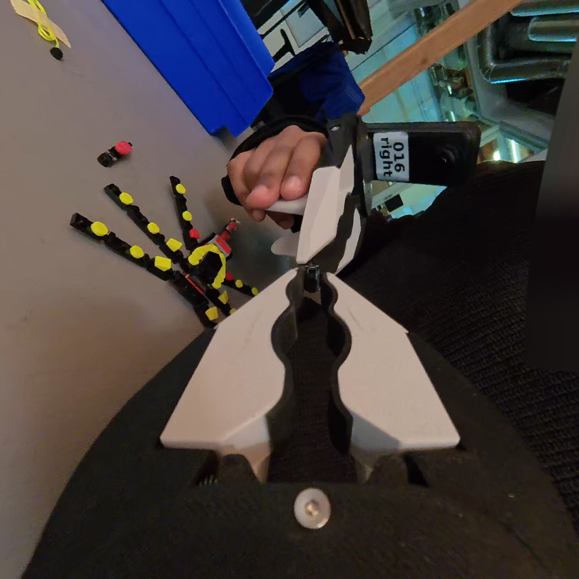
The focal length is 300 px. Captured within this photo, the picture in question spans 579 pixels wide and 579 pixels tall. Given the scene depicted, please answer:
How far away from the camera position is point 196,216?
300 millimetres

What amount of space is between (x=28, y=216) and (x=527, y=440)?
29.3 centimetres

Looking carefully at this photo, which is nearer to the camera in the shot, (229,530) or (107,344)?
(229,530)

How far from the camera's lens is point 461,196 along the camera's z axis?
0.28 m

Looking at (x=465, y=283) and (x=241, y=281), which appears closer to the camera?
(x=465, y=283)

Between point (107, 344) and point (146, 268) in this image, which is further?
point (146, 268)

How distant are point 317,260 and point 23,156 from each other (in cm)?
16.9

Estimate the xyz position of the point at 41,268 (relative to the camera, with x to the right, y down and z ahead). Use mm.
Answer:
(-119, -10, 161)

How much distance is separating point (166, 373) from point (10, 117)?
0.648 ft

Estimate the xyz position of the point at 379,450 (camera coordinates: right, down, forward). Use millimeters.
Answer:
(20, 36, 65)

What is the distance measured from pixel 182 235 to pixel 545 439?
11.32 inches

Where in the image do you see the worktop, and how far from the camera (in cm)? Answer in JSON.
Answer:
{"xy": [33, 291], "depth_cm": 15.3}

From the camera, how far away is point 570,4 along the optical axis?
191.7cm

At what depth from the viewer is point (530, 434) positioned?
157mm

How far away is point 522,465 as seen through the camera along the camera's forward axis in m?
0.06

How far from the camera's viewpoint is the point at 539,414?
0.16 m

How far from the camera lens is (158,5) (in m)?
0.33

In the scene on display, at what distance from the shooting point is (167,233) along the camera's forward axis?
9.93 inches
